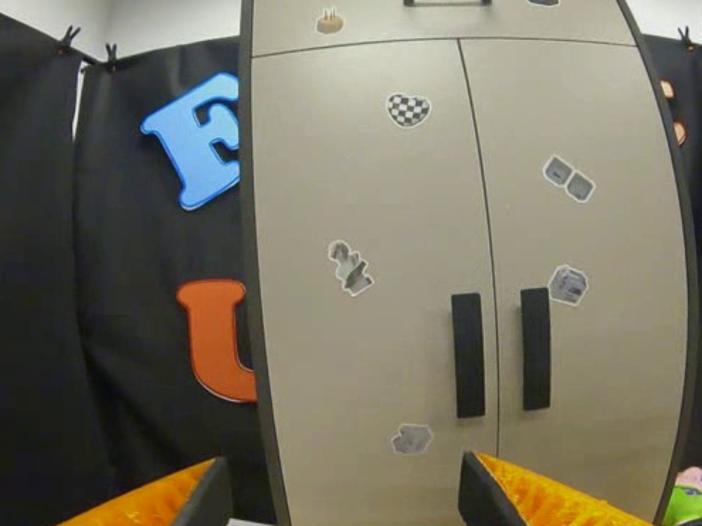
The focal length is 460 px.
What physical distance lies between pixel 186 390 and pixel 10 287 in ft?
1.497

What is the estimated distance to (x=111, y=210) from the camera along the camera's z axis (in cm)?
92.6

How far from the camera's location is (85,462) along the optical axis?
793 mm

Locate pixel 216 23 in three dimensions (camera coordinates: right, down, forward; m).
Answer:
(-0.464, -0.941, 1.319)

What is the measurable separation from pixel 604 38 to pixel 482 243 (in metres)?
0.359

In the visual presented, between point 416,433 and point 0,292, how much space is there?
772 millimetres

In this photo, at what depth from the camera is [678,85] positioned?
675 millimetres

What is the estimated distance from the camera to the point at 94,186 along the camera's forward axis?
923mm

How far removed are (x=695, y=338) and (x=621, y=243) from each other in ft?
0.553

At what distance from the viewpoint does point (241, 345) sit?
918mm

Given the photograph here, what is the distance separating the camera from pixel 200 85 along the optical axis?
3.065 ft

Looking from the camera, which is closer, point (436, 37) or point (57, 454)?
point (436, 37)

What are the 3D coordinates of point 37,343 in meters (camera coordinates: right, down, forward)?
(-0.628, 0.182, 0.741)

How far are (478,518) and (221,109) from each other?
984 millimetres

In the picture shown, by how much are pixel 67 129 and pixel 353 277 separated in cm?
84.3

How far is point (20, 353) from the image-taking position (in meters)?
0.691

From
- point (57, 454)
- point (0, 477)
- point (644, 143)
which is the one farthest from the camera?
point (57, 454)

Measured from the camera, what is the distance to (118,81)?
941 millimetres

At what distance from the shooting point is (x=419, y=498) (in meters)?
0.452

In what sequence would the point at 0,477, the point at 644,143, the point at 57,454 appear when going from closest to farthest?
1. the point at 644,143
2. the point at 0,477
3. the point at 57,454

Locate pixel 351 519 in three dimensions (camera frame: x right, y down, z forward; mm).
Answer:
(0, 342, 456)

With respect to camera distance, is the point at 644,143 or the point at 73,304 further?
the point at 73,304

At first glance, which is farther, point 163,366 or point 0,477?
point 163,366
